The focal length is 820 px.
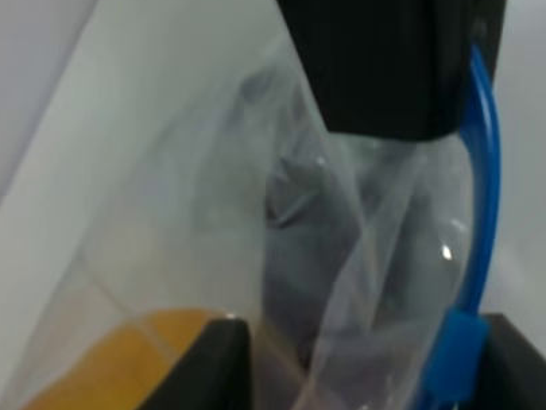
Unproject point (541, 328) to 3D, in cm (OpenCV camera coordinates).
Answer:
(5.6, 2.6, 17.0)

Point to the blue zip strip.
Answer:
(481, 215)

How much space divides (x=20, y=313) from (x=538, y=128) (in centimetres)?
22.4

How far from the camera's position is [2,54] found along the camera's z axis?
41.8cm

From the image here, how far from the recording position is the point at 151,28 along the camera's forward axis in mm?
351

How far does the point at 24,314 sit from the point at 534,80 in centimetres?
22.3

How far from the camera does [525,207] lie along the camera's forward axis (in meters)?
0.183

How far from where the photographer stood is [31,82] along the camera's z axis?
1.404 feet

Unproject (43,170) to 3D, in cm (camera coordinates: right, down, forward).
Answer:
(-10.0, -1.5, 36.9)

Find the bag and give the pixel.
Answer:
(344, 240)

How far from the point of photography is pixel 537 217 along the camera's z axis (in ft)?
0.589

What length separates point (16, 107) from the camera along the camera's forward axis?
1.389 feet

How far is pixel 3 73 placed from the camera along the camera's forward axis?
418 millimetres

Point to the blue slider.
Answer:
(453,356)

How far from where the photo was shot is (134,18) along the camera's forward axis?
14.34 inches
